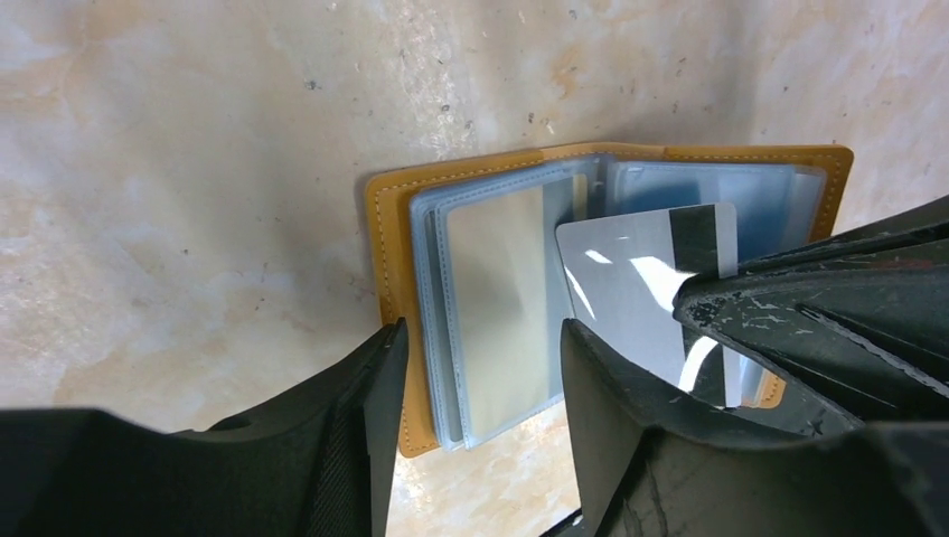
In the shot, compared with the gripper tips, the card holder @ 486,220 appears higher.
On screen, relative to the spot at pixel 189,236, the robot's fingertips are lower.
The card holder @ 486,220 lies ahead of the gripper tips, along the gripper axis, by 1 inch.
